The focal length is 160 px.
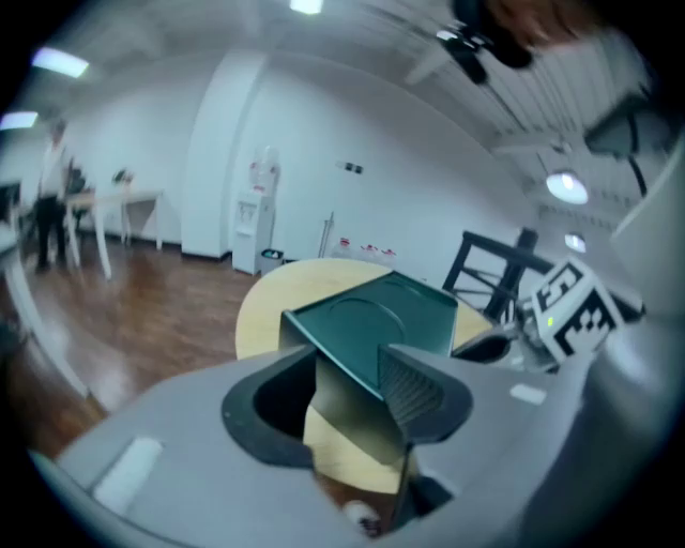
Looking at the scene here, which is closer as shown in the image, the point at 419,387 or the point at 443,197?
the point at 419,387

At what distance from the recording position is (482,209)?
223.7 cm

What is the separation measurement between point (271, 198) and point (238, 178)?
50.4 cm

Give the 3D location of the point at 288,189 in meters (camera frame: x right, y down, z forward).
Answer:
(-0.618, -0.893, 1.636)

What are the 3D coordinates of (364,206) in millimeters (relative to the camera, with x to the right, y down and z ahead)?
(247, -782, 1879)

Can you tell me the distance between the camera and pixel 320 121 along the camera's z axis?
4.505 feet

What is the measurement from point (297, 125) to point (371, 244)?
1.668 meters

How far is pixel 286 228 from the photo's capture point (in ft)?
5.924

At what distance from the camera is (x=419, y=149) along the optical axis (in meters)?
1.674

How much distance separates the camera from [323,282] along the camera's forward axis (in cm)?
36.6

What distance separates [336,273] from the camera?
1.415 feet

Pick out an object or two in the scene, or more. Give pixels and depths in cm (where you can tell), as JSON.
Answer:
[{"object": "black chair", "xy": [491, 274]}, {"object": "box", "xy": [376, 321], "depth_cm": 14.9}]

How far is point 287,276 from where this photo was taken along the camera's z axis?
34.0 cm

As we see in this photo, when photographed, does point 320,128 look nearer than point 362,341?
No

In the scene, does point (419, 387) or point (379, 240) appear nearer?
point (419, 387)

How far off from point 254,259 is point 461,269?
1.770 meters

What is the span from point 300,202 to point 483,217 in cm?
308.1

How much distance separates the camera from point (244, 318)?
0.200m
